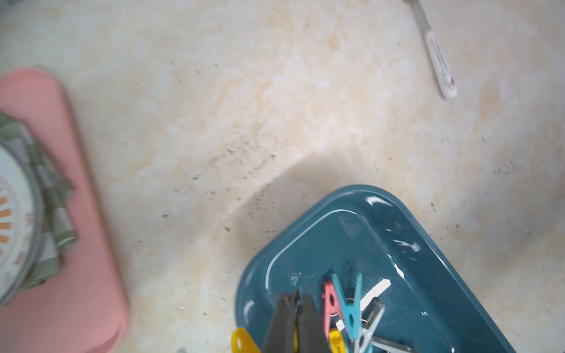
The estimated depth of pixel column 512, row 67 from the camera is 247 millimetres.
Pixel column 310, row 338 sits 66 millimetres from the camera.
The Euclidean distance from pixel column 310, row 338 to pixel column 55, row 227 measures 280 millimetres.
The segment joining pixel column 512, row 67 and pixel column 331, row 32 has a length of 229 millimetres.
Checking pixel column 177, row 326 against pixel column 331, row 32, the one with less depth is pixel column 177, row 326.
The z-distance from the camera to pixel column 55, row 227 is 201 millimetres.
